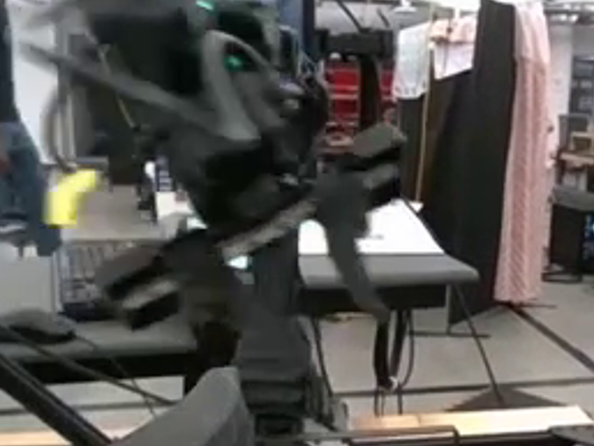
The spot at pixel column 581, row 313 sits 420.1 centimeters from the camera.
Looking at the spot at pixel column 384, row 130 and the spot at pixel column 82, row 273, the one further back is the spot at pixel column 82, row 273.
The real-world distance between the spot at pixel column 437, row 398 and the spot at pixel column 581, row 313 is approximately 159.7 centimeters.
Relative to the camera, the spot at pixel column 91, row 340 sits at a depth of 104.9 centimeters.
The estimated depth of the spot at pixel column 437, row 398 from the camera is 304.1 centimeters.
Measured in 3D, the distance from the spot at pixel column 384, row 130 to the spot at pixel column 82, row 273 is 98.7 centimeters.
